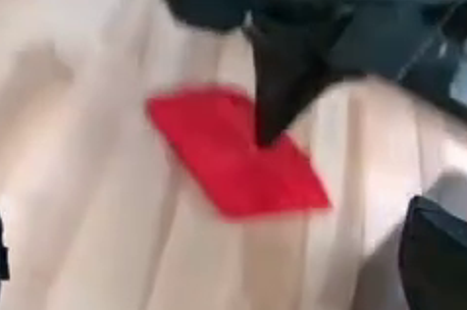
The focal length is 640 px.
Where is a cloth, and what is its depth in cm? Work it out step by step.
Position in the image: (238, 152)
Edge pixels: (189, 85), (285, 214)
Span in pixels = sqrt((285 - 189)**2 + (214 - 85)**2) = 161 px
Real span ~ 11.2 cm
Depth = focal length * real span / span in pixels = 640 * 11.2 / 161 = 44.5 cm
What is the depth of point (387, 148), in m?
0.513
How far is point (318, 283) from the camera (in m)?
0.381
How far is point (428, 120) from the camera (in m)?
0.572
